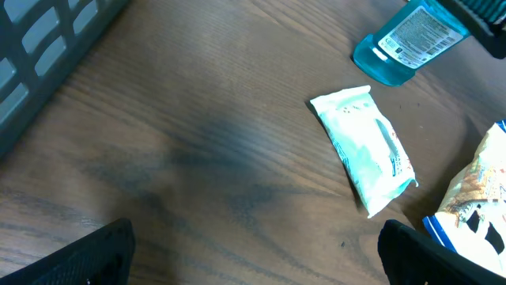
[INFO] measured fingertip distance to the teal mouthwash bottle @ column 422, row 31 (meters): 0.28
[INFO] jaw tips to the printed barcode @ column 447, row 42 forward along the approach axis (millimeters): 203
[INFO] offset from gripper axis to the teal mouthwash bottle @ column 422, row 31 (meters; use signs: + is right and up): [0.17, 0.06]
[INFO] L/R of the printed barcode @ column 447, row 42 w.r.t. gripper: right
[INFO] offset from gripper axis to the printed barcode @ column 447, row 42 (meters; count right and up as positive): [0.19, 0.05]
